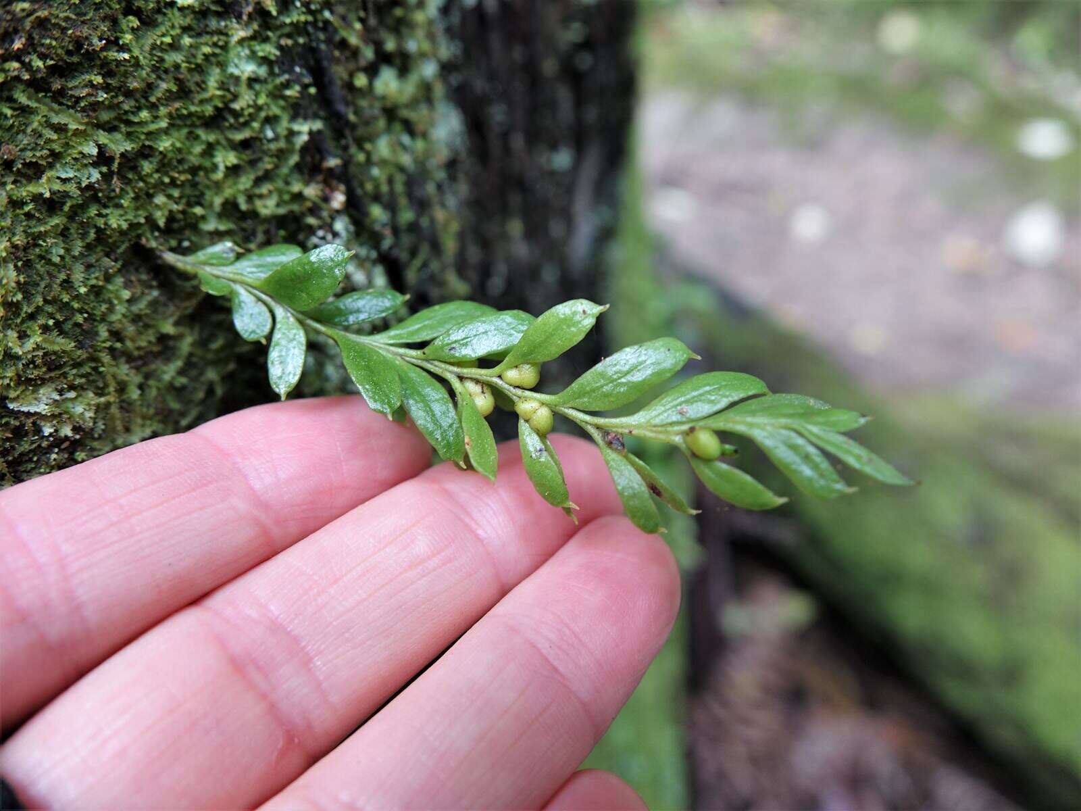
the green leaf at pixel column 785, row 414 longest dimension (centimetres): 1.8
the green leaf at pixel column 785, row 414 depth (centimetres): 9.6
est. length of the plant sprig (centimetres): 9.1
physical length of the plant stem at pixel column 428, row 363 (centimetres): 6.7
